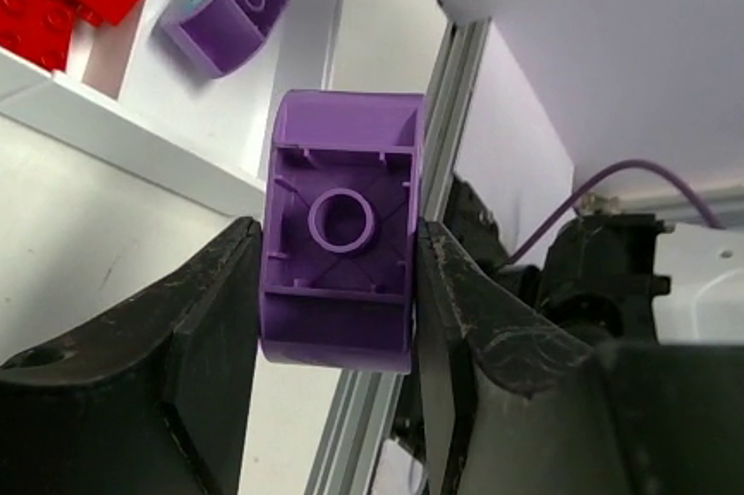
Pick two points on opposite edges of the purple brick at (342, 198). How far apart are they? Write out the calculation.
True size ≈ 5.7 cm
Endpoints: (333, 364), (348, 93)
Size in pixels = √((348 - 333)² + (364 - 93)²) = 271 px
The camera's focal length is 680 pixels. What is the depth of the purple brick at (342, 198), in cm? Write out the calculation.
Distance from the camera = focal length · true size / size in pixels = 680 · 5.7 / 271 = 14.3 cm
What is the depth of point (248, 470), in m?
0.314
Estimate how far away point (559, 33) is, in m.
0.630
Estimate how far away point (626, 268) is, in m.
0.386
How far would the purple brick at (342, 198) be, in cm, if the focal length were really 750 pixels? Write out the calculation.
Distance from the camera = focal length · true size / size in pixels = 750 · 5.7 / 271 = 15.8 cm
